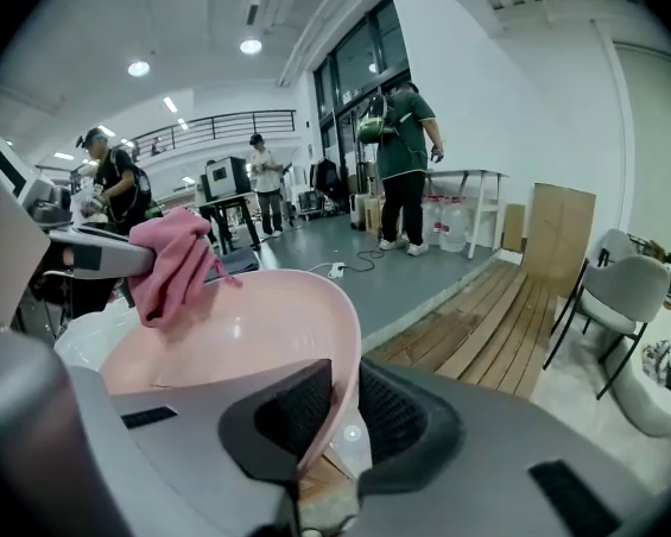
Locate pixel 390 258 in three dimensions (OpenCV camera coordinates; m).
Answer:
(0.496, -0.092, 1.596)

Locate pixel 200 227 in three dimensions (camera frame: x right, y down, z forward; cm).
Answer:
(-14.8, -4.5, 17.0)

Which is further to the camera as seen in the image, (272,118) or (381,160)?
(272,118)

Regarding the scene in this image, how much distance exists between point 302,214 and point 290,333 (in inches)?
191.67

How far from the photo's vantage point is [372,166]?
11.166ft

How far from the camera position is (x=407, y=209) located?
144.3 centimetres

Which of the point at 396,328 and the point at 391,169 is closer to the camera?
the point at 396,328

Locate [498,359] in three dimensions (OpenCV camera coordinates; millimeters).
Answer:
(848, 474, 681)

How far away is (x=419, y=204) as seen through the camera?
1406mm

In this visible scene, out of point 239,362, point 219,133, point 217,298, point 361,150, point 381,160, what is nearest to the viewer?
point 239,362

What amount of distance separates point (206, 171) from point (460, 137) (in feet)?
10.07

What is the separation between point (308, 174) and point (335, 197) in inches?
59.44

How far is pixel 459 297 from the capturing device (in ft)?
3.56

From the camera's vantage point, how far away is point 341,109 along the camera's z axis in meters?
3.45

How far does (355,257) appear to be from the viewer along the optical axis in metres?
1.71

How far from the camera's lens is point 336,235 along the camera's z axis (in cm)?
254.2

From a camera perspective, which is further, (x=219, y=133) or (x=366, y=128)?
(x=219, y=133)

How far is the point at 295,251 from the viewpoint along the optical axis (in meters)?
2.12

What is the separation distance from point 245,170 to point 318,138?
141.06 inches

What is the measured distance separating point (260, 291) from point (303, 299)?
0.06 m

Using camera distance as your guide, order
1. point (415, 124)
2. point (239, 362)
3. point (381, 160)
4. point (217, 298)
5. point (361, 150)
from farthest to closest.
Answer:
point (361, 150) → point (381, 160) → point (415, 124) → point (217, 298) → point (239, 362)

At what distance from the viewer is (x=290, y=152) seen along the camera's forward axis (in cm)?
518.2

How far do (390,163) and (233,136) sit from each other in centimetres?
533.9
